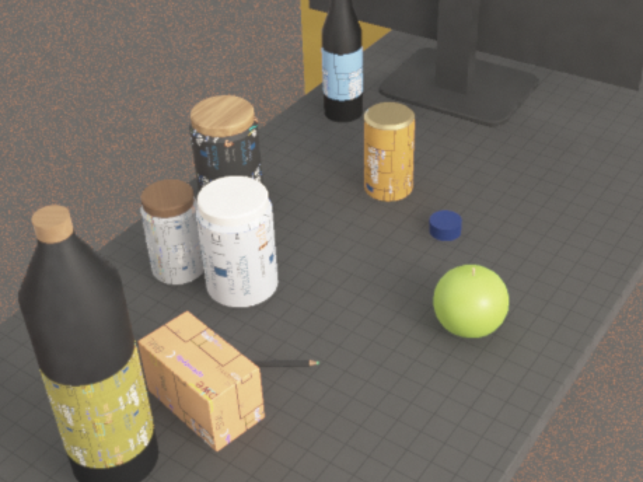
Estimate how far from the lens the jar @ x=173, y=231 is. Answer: 1116 mm
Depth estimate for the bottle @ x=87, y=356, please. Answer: 820 mm
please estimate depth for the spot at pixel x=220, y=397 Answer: 934 mm
